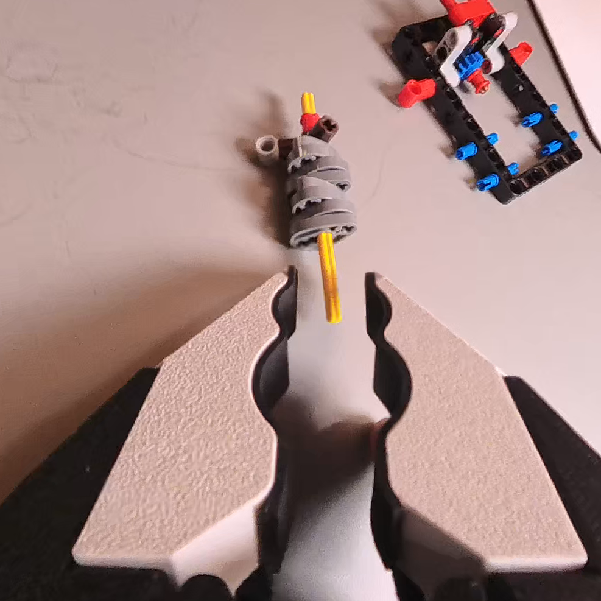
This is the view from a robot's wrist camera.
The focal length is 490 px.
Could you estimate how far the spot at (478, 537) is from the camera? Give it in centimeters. The spot at (478, 537) sits about 6.3 centimeters away.
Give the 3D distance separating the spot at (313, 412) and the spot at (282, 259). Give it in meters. roughly 0.053 meters
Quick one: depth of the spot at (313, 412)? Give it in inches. Roughly 6.0 inches.
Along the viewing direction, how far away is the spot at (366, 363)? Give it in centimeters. The camera is 16.2 centimeters from the spot at (366, 363).
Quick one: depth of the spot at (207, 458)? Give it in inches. Roughly 3.0 inches.
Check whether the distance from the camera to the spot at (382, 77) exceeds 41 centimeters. nope
